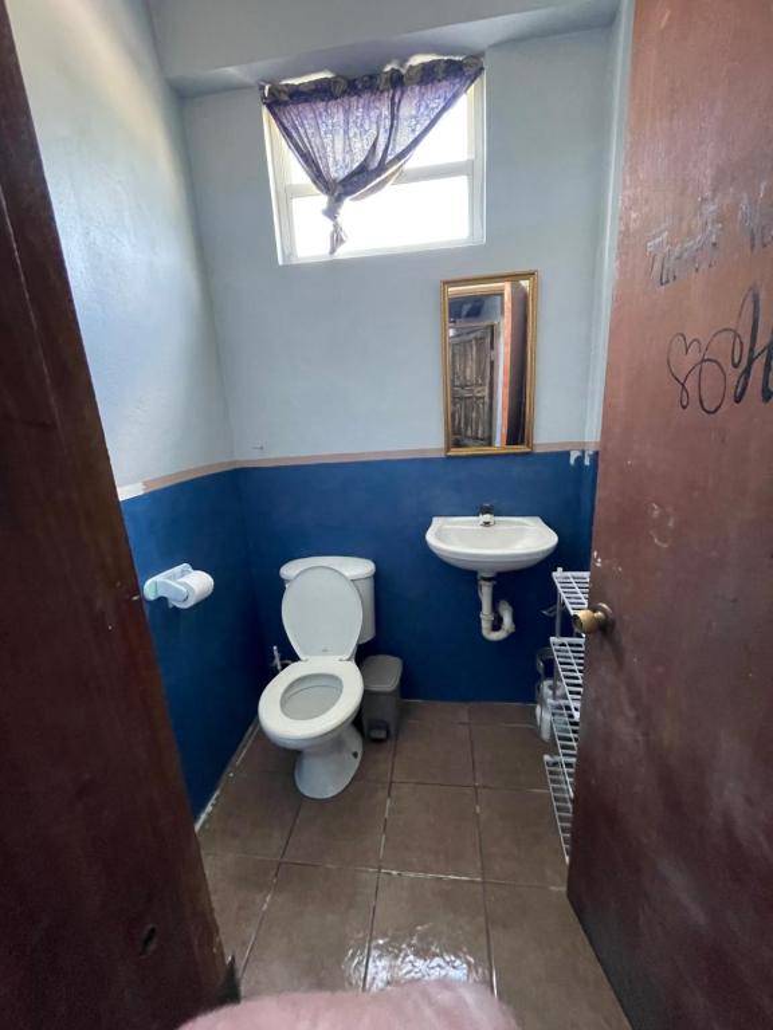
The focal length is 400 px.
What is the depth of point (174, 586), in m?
1.265
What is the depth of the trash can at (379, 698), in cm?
172.7
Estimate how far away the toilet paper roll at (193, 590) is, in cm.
131.8
